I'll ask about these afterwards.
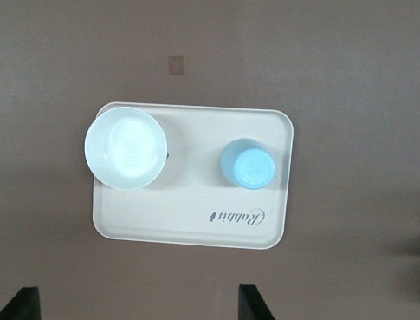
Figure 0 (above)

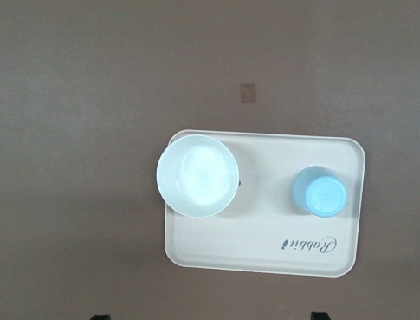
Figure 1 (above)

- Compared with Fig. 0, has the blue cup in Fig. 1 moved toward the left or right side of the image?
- right
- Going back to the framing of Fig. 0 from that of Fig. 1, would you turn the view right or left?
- right
